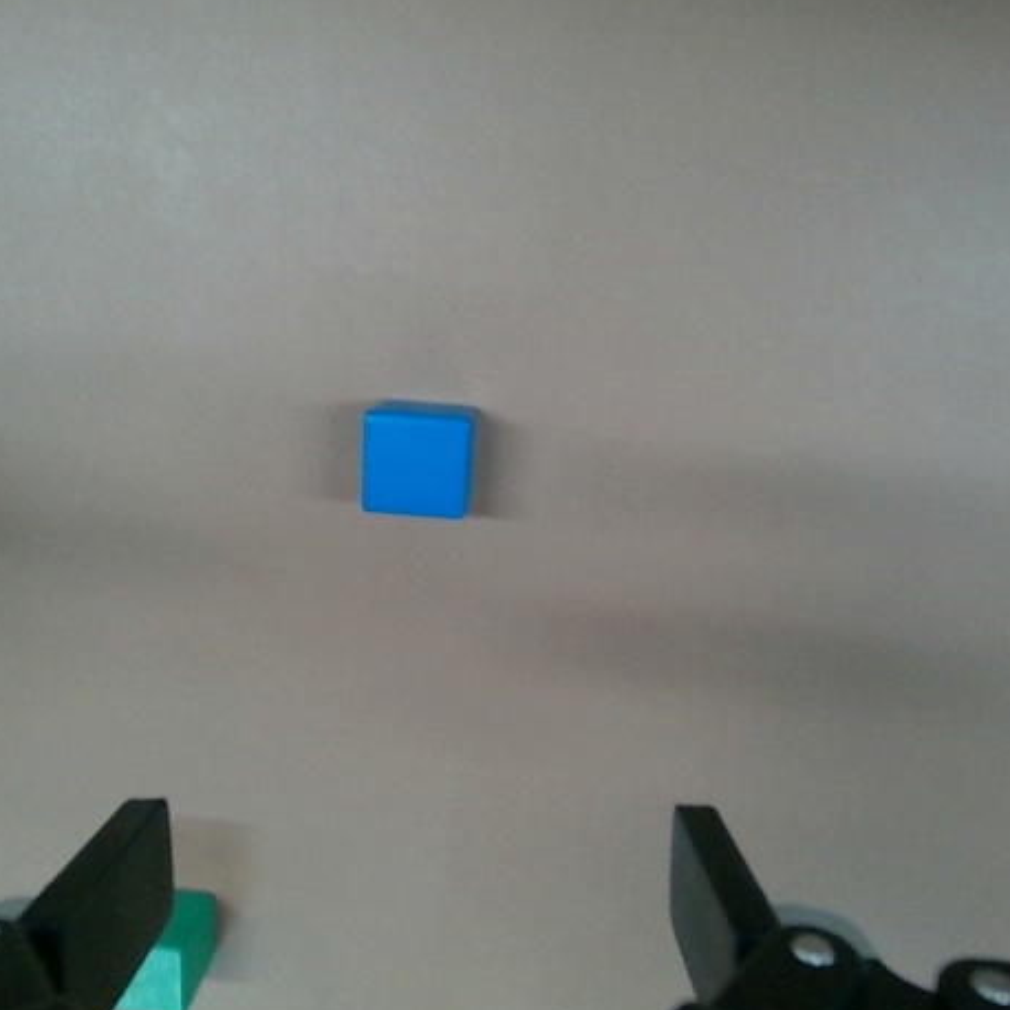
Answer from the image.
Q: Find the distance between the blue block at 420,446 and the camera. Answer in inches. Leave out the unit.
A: 15.9
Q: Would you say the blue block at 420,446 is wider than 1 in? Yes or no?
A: Yes
